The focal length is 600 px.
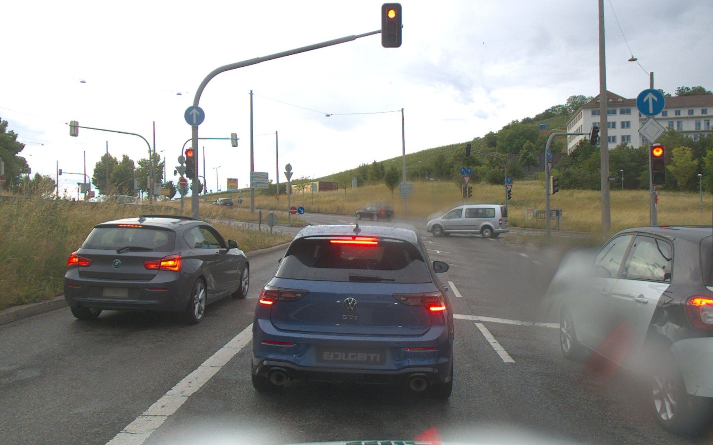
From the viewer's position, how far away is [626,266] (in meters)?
5.82

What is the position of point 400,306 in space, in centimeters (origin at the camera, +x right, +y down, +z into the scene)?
(30, 65, 468)

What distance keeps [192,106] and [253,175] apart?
40803mm

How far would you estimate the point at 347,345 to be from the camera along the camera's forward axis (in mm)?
4690

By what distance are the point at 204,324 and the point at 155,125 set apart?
10.8 meters

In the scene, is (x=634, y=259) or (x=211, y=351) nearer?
(x=634, y=259)

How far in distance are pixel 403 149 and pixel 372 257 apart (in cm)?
6361

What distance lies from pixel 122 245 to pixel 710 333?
6684 mm

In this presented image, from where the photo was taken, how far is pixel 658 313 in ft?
16.0

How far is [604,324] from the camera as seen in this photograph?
19.8 ft

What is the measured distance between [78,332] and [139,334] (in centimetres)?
78

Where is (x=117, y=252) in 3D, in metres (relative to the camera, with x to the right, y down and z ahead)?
(-3.19, 0.41, 7.83)

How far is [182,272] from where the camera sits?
798cm

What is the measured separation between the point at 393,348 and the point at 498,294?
894 cm

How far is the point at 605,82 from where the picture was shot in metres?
27.7

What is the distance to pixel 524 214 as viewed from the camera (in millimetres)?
56317

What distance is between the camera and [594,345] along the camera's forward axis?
21.2 ft

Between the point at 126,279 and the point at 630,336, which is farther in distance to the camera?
the point at 126,279

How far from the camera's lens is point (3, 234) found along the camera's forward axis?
9.59 meters

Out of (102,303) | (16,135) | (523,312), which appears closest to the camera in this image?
(102,303)

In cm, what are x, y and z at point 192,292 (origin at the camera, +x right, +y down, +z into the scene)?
(-235, 97, 828)

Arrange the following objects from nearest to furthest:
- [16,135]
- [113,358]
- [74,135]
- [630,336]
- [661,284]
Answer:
[661,284] → [630,336] → [113,358] → [74,135] → [16,135]

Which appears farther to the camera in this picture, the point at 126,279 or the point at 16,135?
the point at 16,135
